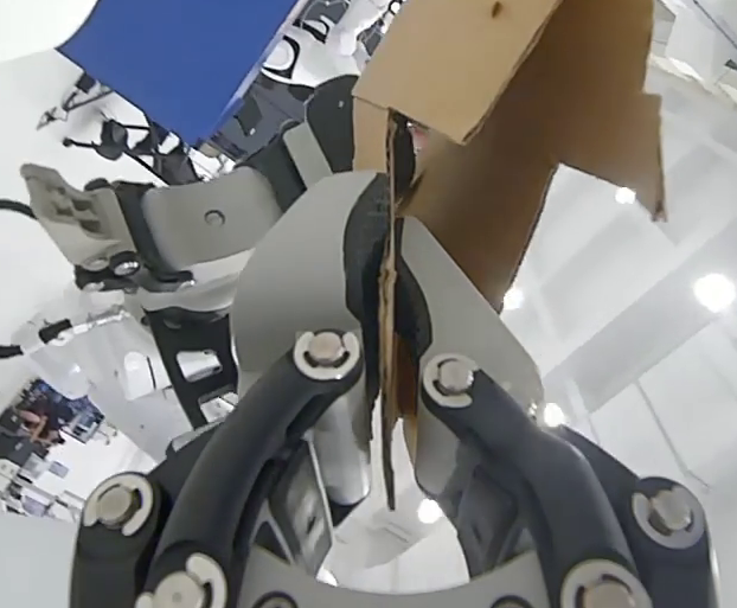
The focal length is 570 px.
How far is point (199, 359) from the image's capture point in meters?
0.304

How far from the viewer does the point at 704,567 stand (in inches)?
2.69

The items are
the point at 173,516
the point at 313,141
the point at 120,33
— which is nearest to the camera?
the point at 173,516

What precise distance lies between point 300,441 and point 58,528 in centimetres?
46.4

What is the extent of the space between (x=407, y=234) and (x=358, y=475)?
4.9cm

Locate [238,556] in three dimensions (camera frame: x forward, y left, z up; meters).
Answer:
(0.069, 0.015, -0.029)

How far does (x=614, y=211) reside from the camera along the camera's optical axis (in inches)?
251.93

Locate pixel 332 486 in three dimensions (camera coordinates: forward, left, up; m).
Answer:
(0.102, 0.006, -0.031)

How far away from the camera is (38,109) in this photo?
8.319ft

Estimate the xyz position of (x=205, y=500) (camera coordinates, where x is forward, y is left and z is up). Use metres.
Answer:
(0.072, 0.020, -0.024)

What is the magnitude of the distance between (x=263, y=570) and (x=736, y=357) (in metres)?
5.873

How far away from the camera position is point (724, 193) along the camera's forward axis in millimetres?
5530

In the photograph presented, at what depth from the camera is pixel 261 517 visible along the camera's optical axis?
0.250 ft

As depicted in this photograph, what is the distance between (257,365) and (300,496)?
24 mm

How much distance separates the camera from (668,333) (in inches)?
220.26

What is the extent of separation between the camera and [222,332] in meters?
0.305

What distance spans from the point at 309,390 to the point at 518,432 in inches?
1.21

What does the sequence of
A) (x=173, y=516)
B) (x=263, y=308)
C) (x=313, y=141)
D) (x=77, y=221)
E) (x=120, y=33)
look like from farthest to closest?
(x=120, y=33) > (x=313, y=141) > (x=77, y=221) > (x=263, y=308) > (x=173, y=516)

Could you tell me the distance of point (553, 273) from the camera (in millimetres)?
6778

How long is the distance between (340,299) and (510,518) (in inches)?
1.77

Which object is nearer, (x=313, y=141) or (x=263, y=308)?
(x=263, y=308)
